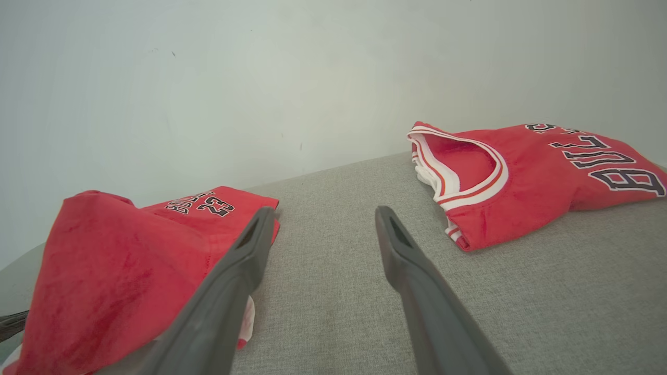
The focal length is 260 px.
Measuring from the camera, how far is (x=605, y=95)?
50.2 centimetres

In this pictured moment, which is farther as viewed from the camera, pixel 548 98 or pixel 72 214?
pixel 548 98

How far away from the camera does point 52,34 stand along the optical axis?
1.462 ft

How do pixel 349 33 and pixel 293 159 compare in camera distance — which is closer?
pixel 349 33

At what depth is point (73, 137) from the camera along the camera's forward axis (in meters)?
0.541

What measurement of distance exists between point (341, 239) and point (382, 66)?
1.214 ft

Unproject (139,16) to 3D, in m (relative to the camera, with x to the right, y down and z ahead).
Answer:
(-0.344, -0.299, 0.438)

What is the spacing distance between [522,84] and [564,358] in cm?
52.7

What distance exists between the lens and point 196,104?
1.681 feet

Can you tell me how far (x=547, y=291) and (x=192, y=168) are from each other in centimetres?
62.8

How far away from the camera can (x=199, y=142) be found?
550mm

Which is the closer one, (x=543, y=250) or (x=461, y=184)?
(x=543, y=250)

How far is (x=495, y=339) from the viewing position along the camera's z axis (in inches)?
5.81

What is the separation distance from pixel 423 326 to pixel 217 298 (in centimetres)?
5.3

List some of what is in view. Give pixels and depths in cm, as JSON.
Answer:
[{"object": "jersey", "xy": [531, 172], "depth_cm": 23.0}, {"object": "garment", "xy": [105, 260], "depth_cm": 17.3}]

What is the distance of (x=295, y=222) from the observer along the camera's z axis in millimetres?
289

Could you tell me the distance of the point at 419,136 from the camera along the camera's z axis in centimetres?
31.9

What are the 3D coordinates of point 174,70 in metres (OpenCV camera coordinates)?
(-0.302, -0.219, 0.481)
